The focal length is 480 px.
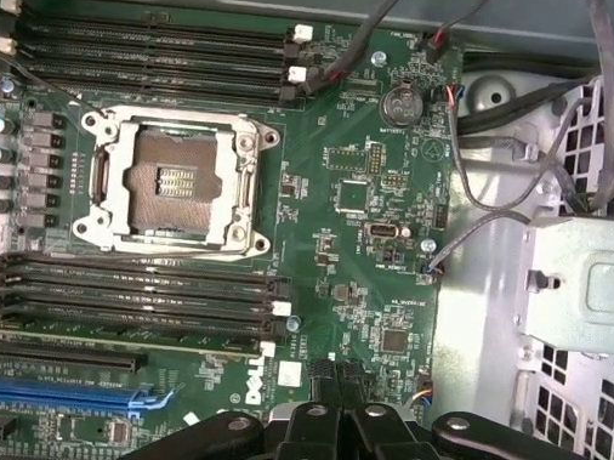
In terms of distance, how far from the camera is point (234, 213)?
0.249 metres

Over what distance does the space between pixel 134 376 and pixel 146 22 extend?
18.7 cm

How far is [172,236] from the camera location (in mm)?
251

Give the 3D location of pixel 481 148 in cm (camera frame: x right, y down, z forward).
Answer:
(9.9, -4.6, 27.0)

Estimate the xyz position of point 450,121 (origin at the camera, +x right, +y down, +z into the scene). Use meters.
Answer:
(0.070, -0.053, 0.233)

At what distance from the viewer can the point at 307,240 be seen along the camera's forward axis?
25.3 cm

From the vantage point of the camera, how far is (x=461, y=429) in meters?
0.100

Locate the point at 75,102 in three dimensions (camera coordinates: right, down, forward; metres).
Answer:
(-0.121, -0.067, 0.251)

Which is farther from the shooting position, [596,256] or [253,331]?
[253,331]

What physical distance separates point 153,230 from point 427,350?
158 mm

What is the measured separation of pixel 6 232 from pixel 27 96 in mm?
72

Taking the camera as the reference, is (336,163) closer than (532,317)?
No

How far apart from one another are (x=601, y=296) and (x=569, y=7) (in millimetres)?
133

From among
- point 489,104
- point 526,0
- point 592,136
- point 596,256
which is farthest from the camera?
point 489,104

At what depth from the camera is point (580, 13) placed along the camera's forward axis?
0.219 metres

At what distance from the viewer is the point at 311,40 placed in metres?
0.239

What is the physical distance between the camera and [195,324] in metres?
0.251

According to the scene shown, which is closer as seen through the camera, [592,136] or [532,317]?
[532,317]

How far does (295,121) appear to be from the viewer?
0.252 metres

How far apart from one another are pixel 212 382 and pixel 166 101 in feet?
0.494

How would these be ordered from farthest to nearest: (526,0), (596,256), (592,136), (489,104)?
(489,104) > (592,136) > (526,0) > (596,256)

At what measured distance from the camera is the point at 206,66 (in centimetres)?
24.8

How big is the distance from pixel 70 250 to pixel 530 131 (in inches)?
10.31
